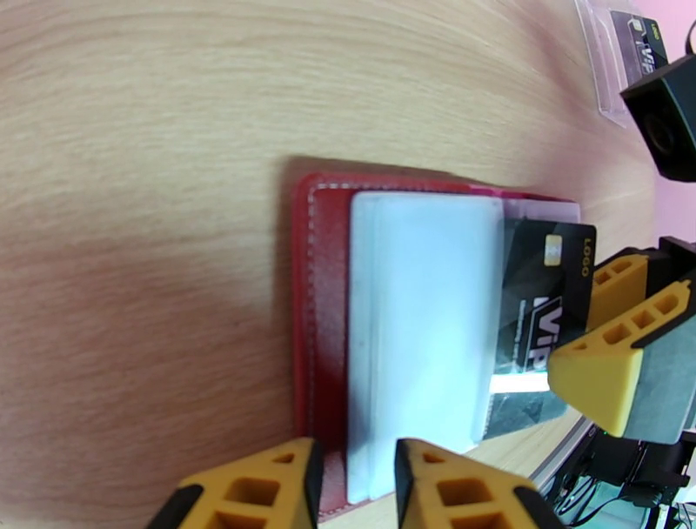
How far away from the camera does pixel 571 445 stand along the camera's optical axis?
0.269 meters

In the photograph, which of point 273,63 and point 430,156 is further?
point 430,156

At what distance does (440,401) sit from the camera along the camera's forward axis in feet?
0.361

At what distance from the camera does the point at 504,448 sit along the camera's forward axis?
16.9 cm

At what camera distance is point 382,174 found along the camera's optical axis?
3.70 inches

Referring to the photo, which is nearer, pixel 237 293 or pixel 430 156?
pixel 237 293

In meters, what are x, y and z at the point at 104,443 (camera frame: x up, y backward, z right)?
(-0.039, -0.062, -0.057)

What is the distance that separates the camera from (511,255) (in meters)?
0.116

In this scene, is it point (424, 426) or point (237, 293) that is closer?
point (237, 293)

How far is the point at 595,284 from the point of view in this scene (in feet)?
0.447

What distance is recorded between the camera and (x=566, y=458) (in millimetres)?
272

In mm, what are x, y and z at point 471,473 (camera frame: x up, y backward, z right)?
(-45, -69, 27)

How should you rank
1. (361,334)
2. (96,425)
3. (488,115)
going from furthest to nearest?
(488,115) > (361,334) > (96,425)

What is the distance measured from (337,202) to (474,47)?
87 millimetres

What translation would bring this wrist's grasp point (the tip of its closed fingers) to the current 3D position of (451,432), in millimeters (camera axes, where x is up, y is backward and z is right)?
(-9, -27, 34)

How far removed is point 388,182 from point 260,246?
3.5cm

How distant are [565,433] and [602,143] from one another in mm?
232

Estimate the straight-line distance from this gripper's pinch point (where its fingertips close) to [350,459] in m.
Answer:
0.008

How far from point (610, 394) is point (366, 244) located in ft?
0.310

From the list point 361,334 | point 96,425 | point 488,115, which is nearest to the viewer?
point 96,425

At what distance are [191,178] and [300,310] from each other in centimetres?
3.8

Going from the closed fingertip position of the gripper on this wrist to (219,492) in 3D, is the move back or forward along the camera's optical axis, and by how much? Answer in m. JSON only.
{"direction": "back", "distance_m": 0.030}

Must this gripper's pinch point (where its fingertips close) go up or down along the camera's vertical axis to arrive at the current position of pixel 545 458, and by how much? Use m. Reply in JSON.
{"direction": "down", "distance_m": 0.098}

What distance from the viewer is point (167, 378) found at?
0.070 m

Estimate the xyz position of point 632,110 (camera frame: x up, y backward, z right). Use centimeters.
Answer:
(6.9, -10.6, 12.0)

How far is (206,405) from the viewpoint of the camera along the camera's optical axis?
7.6 centimetres

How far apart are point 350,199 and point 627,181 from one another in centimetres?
32.3
